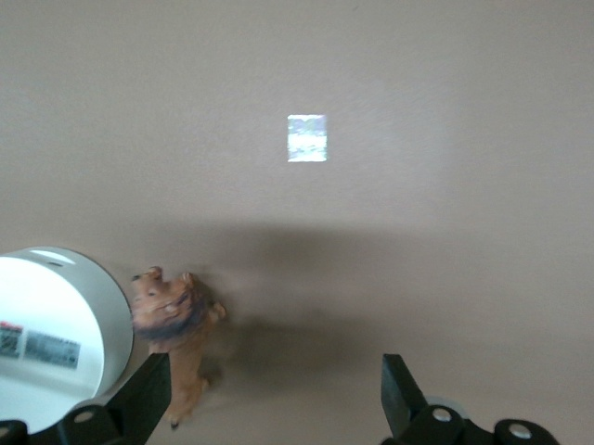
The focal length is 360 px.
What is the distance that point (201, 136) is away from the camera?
231 millimetres

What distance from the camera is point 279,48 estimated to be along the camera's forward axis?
0.224 m

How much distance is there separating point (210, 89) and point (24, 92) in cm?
12.1

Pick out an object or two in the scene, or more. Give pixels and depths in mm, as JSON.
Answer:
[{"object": "small pale square", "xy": [306, 136], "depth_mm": 230}, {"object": "lion statue", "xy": [175, 338], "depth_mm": 177}]

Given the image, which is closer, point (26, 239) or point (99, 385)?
point (99, 385)

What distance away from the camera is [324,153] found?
23.1 centimetres

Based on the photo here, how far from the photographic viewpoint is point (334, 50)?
223 millimetres

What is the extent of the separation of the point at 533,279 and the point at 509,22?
0.164 metres

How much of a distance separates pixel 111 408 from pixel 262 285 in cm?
13.4

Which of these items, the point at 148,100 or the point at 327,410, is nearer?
the point at 148,100

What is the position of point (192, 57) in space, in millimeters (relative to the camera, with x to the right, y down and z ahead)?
(-68, -107, 226)

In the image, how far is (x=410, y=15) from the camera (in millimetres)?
220

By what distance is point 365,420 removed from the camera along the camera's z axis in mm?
250

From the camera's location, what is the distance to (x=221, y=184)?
23.4 centimetres

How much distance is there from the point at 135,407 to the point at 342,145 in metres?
0.178

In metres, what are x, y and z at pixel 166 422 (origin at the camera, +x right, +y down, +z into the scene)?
(-0.095, 0.139, 0.253)

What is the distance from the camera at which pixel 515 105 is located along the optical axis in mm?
225

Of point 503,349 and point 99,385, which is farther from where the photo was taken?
point 503,349
